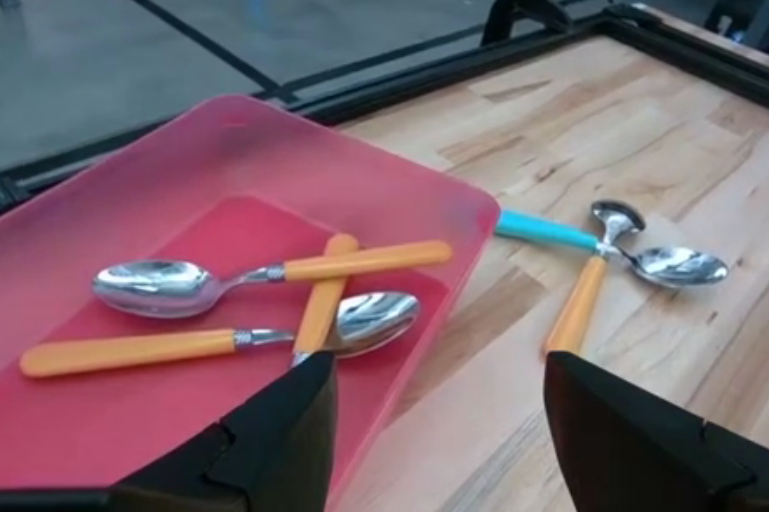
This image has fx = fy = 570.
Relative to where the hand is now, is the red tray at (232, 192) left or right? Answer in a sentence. It's left for the red tray.
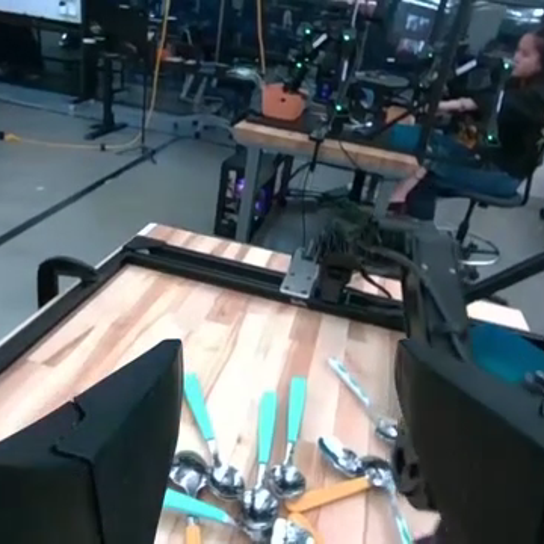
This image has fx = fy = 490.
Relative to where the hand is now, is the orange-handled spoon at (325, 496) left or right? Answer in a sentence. It's right for the orange-handled spoon at (325, 496).
